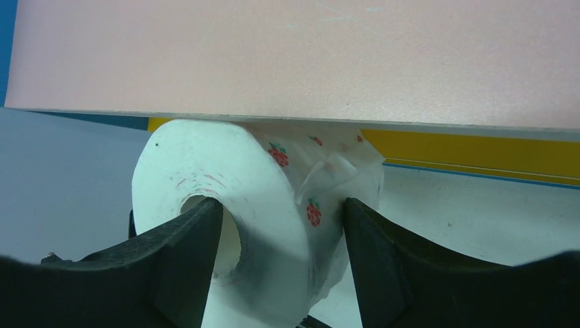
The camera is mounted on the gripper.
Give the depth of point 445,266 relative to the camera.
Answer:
That's 6.0 cm.
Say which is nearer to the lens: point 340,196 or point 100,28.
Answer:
Point 340,196 is closest.
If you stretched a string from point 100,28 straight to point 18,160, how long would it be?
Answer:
Around 45.1 cm, point to point.
